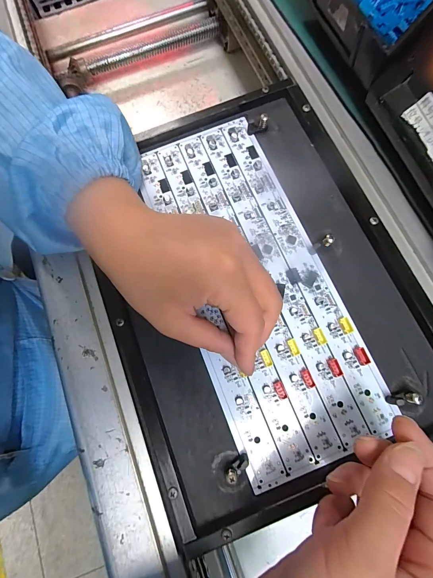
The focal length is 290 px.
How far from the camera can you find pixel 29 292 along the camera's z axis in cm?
37.0

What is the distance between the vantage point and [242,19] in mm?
332

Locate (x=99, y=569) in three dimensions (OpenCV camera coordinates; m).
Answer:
(-0.329, 0.792, 0.808)

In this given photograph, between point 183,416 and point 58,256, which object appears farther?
point 58,256

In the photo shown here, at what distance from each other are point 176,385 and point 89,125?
0.626 feet

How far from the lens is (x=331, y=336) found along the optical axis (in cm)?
22.4

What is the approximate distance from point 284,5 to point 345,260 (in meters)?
0.280

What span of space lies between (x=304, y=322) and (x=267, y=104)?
217mm

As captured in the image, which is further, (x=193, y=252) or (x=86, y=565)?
(x=86, y=565)

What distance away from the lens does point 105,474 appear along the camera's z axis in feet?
0.654

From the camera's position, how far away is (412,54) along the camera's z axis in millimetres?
205

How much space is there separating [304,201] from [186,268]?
0.146m

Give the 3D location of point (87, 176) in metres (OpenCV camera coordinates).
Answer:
(-0.083, -0.072, 0.183)

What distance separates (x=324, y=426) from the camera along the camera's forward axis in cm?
20.8

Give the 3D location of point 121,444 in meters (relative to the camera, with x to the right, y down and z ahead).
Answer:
(-0.068, 0.111, 0.204)

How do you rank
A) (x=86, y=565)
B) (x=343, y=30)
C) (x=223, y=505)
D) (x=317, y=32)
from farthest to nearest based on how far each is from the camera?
(x=86, y=565)
(x=317, y=32)
(x=343, y=30)
(x=223, y=505)

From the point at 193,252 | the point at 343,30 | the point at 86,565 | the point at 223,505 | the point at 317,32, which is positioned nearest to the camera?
the point at 193,252

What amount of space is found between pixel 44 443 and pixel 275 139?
1.398ft

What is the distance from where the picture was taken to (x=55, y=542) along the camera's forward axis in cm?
84.9

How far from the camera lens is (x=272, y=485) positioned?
20.0 cm

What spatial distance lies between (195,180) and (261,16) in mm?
204

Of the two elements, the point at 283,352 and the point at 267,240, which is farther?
the point at 267,240

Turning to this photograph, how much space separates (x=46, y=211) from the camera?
197mm
